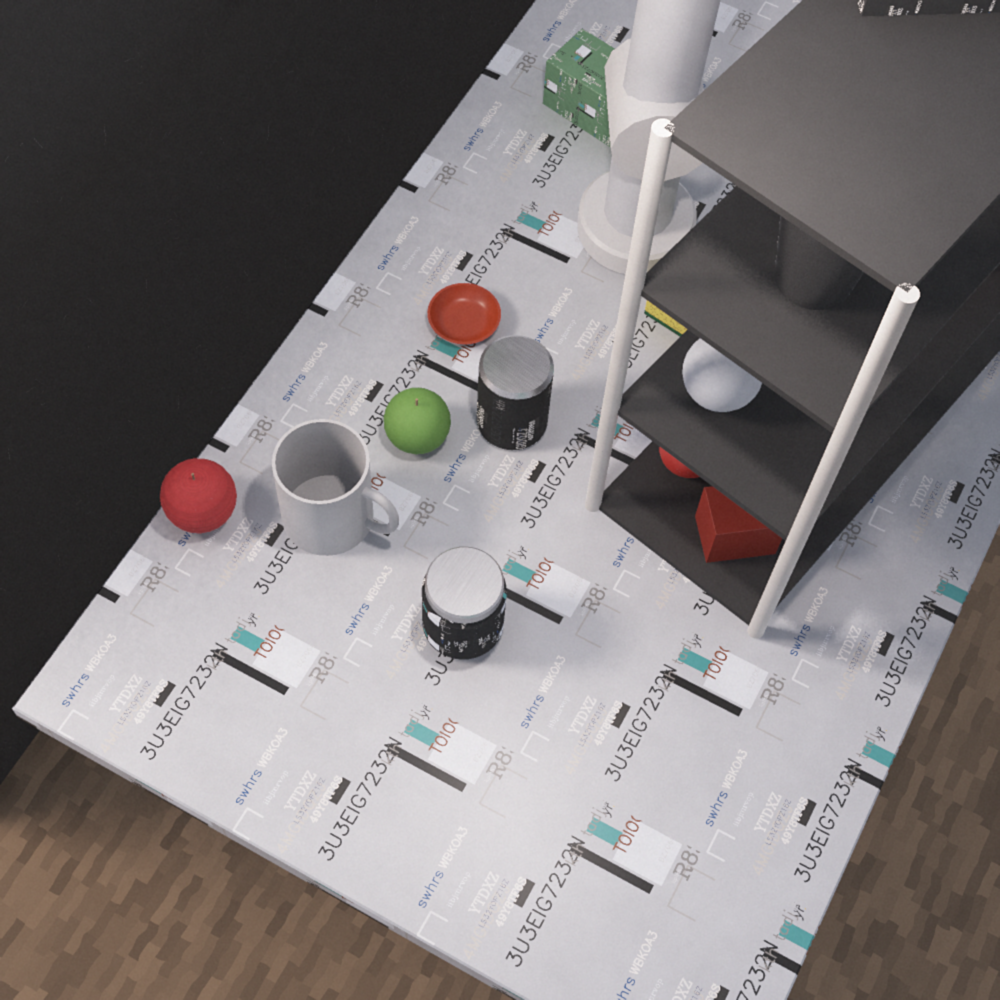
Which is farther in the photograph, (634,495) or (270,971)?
(270,971)

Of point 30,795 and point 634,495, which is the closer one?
point 634,495

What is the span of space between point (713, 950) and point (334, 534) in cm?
52.2

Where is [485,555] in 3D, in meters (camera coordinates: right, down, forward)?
(-0.013, 0.051, 1.479)

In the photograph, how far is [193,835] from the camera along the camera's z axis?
227.3 cm

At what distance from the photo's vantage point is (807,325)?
4.164 ft

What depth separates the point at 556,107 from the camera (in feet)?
6.071

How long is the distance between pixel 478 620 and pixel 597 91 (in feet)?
2.174

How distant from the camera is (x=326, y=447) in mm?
1570

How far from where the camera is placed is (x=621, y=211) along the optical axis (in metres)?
1.706

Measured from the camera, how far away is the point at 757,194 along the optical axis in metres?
1.095

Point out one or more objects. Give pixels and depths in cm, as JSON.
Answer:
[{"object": "ball", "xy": [717, 379], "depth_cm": 139.2}, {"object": "jar", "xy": [463, 603], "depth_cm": 145.6}]

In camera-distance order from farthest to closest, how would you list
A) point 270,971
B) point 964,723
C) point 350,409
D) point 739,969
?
1. point 964,723
2. point 270,971
3. point 350,409
4. point 739,969

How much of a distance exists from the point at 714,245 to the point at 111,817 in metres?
1.388

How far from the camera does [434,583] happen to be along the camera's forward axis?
1.464 m

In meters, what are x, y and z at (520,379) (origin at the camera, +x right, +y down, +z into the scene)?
(0.020, -0.117, 1.557)

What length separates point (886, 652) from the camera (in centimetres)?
155.5

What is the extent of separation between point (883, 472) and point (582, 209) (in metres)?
0.434
